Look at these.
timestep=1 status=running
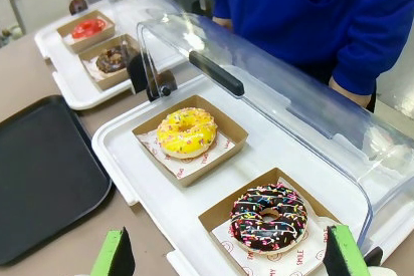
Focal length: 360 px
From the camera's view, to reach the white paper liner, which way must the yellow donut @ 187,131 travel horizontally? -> right
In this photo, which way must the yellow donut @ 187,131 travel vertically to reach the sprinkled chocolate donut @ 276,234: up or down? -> down
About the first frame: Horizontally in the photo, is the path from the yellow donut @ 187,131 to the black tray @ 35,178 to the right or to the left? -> left
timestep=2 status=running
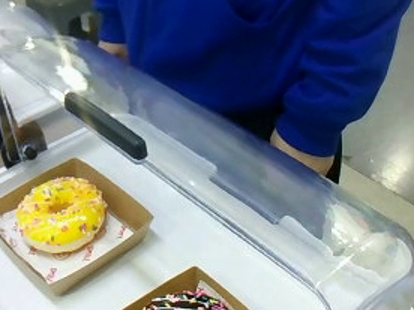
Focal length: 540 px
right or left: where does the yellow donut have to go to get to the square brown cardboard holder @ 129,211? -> right
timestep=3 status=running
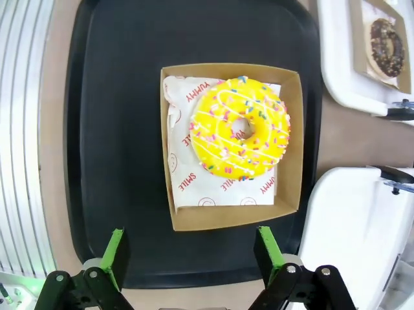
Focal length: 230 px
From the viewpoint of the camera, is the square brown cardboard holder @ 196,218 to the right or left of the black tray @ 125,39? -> right
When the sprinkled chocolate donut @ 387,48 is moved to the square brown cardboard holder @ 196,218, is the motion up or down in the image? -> down
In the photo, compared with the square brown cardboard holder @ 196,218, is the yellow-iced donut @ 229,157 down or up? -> up
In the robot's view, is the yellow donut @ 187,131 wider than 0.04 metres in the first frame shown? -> yes
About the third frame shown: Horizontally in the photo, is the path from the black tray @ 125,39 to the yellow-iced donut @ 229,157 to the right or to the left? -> right
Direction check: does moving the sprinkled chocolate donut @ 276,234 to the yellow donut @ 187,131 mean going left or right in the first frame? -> left
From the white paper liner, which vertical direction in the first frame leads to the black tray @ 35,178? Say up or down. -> up
